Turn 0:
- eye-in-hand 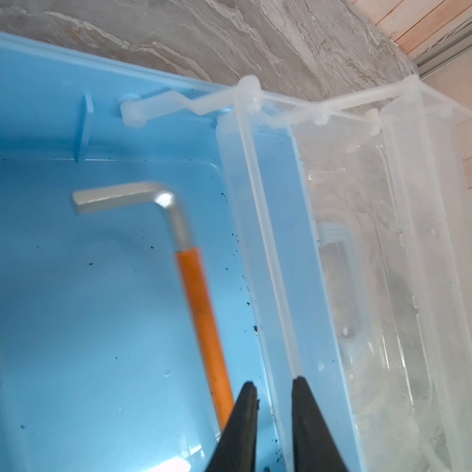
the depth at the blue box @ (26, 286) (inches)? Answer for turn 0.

5.0

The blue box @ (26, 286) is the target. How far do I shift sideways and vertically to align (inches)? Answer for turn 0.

left 4.6 and up 0.5

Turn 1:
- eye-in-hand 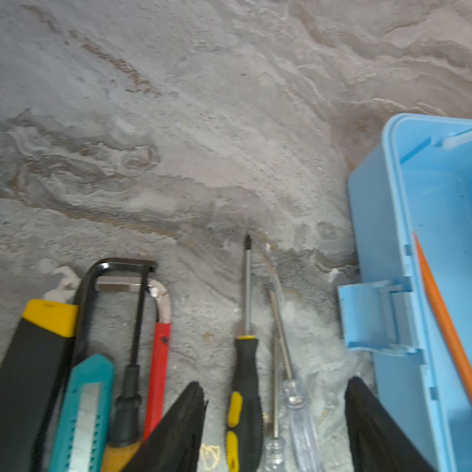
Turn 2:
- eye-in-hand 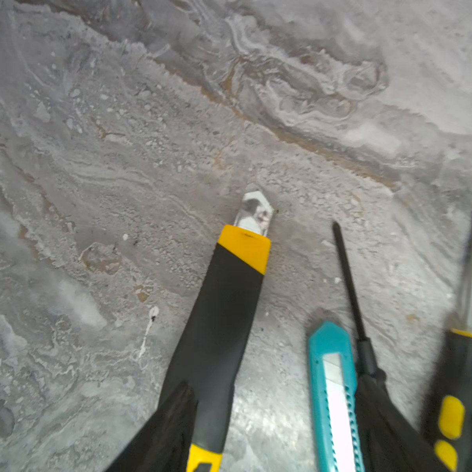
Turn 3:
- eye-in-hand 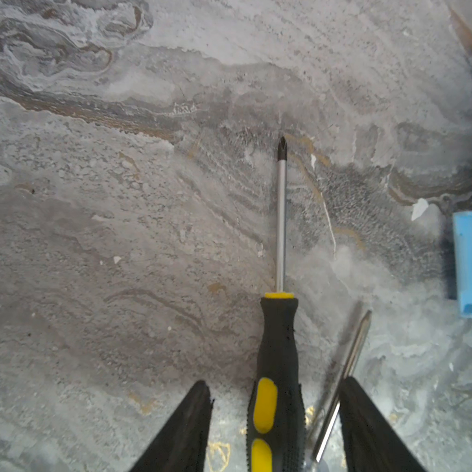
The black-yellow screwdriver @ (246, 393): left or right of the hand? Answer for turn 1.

left

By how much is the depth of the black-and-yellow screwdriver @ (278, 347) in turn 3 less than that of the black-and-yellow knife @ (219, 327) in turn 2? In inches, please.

0.9

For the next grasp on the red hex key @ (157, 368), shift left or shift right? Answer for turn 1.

left

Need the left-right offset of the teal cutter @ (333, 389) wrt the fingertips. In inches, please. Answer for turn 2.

right 1.4

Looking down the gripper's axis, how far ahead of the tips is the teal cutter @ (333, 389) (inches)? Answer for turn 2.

1.4

